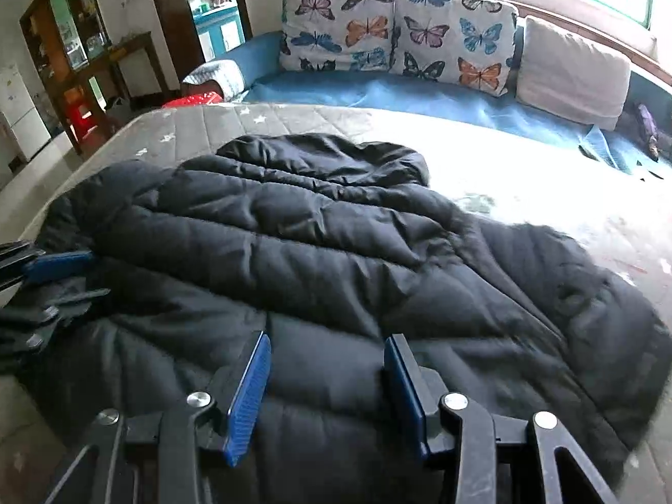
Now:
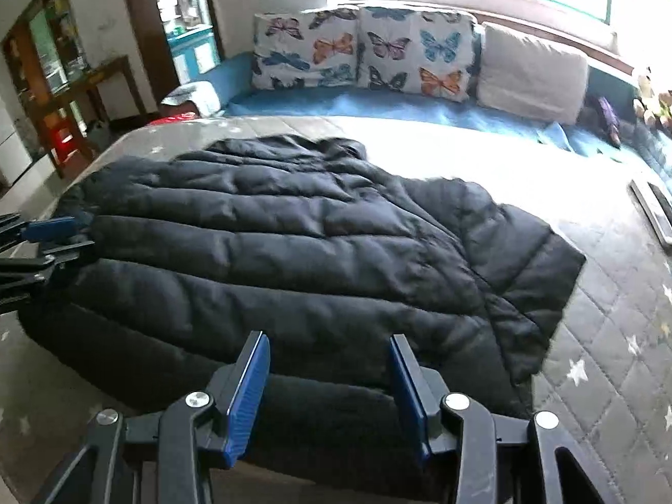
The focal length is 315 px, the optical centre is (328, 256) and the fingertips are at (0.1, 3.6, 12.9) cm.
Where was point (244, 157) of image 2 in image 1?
[269, 169]
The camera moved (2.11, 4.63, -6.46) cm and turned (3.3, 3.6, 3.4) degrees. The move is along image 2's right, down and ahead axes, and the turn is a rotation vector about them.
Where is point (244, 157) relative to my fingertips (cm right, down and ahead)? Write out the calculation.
In image 1: (269, 169)
Lens distortion: too large to triangulate
Estimated depth: about 27.9 cm
Right of the camera: about -7.9 cm
Down from the camera: about -9.3 cm
Offset = (right, down, depth) - fingertips = (-7.9, -9.3, 27.9) - (0.1, 3.6, 12.9) = (-8.0, -12.9, 15.0) cm
Between the fingers? no
